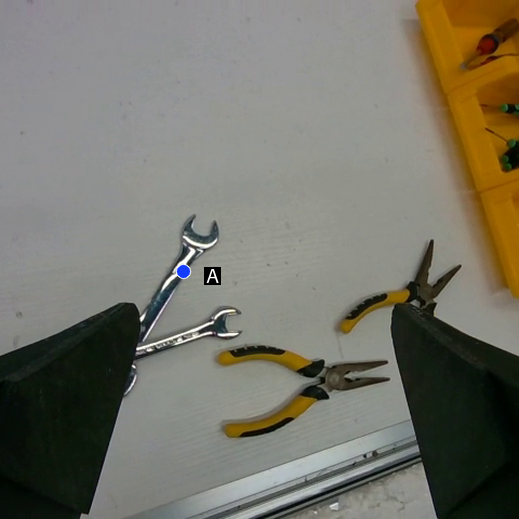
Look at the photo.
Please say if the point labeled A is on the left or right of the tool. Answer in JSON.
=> {"answer": "left"}
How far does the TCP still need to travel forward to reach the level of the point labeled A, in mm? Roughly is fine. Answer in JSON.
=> {"answer_mm": 146}
